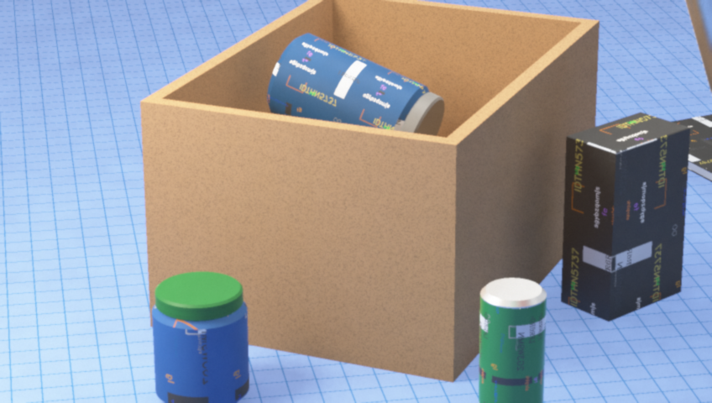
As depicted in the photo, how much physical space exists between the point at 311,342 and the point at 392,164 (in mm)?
196

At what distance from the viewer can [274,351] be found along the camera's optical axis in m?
1.857

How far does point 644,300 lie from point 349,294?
306 millimetres

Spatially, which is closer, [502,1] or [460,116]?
[460,116]

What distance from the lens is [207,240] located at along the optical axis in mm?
1849

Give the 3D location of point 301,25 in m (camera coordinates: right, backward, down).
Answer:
(-0.055, -2.092, -0.179)

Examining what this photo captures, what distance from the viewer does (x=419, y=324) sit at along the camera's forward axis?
1789 millimetres

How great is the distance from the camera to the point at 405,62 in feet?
7.036

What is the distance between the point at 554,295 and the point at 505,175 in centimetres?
17.4

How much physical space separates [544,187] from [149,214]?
0.380m

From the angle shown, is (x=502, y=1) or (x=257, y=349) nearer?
(x=257, y=349)

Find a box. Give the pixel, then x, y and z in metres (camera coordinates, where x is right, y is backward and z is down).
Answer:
[624,215], at (0.245, -1.883, 0.013)

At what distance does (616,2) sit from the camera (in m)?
2.926

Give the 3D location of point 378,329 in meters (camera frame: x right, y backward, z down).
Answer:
(0.020, -1.808, 0.112)

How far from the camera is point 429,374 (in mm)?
1802

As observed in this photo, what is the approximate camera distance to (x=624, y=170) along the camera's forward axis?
186.5 cm

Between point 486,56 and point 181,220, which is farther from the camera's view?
point 486,56

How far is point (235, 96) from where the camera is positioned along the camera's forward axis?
1973 mm
